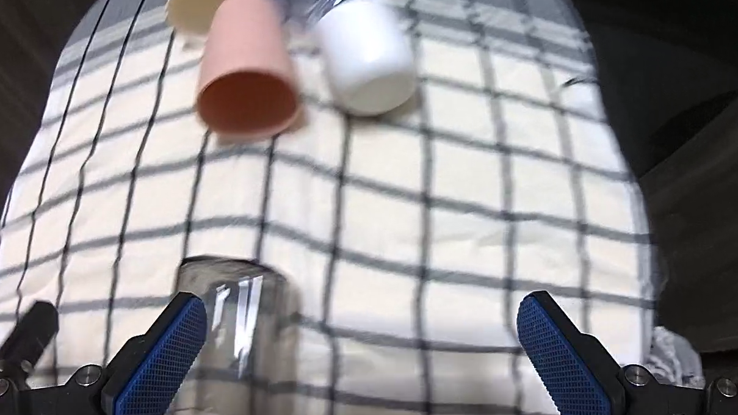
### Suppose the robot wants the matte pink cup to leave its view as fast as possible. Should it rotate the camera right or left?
right

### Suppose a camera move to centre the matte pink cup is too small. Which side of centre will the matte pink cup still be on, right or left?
left

